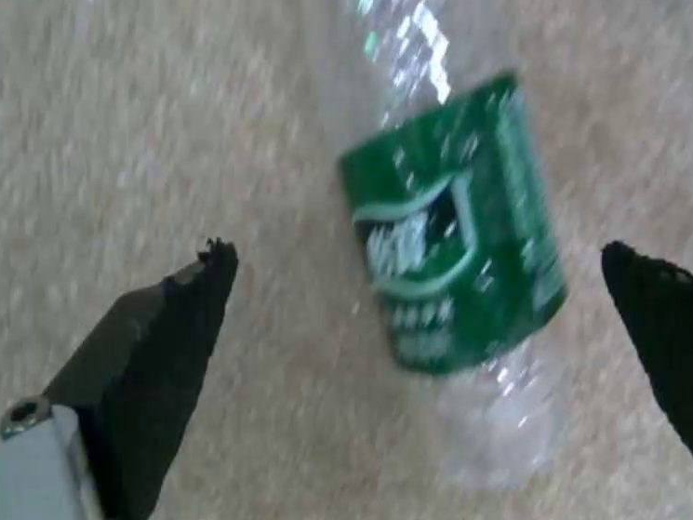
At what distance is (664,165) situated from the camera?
200 mm

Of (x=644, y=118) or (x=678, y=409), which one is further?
(x=644, y=118)

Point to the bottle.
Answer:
(450, 232)

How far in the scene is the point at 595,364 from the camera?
0.198 meters

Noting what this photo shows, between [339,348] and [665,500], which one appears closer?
[339,348]

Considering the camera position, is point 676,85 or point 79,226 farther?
point 676,85

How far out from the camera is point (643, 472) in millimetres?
214

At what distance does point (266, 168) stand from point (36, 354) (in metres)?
0.075

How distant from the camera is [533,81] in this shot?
6.86 inches

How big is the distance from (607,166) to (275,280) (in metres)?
0.148

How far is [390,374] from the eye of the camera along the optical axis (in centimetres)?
16.7

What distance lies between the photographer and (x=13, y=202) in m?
0.129

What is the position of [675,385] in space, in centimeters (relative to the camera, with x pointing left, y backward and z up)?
(-7.0, -8.9, -2.0)

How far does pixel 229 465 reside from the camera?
15.2 cm

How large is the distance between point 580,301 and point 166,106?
0.567ft

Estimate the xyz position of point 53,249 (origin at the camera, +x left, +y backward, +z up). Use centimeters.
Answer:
(8.1, -13.2, 0.2)

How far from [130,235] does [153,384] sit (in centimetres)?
6.2

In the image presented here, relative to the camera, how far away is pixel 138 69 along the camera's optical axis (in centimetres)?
13.4
